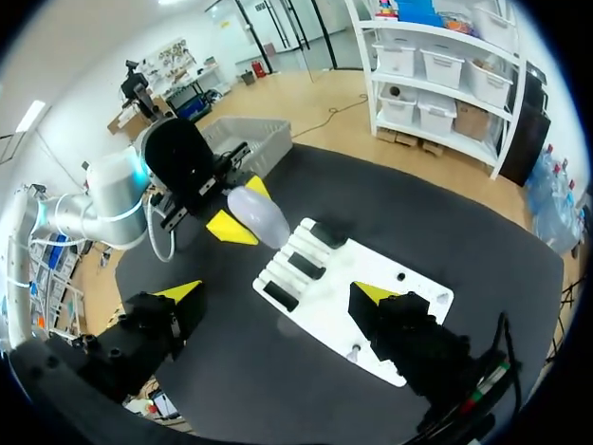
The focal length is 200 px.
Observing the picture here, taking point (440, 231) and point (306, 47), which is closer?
point (440, 231)

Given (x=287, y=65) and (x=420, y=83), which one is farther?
(x=287, y=65)

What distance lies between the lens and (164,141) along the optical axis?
15.7 cm

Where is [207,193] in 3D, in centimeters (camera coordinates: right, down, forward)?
(-9.6, -3.1, 20.0)

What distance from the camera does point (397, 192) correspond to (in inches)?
13.80

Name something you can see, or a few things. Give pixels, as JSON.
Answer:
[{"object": "grey box", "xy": [248, 138]}]

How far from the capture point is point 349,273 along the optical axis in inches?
11.50

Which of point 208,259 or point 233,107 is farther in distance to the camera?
point 233,107

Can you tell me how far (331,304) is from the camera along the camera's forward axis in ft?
0.90

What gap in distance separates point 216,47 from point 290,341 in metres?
5.03

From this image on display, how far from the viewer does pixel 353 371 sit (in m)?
0.22

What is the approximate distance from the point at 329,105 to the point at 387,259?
7.313ft

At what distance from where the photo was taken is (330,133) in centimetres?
172.4

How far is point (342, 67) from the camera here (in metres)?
2.65

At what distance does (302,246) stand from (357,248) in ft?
0.30

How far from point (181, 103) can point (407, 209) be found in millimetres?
4063

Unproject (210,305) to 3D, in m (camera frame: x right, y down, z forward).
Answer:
(-0.159, 0.157, 0.329)

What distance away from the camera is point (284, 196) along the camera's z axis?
42.1 cm
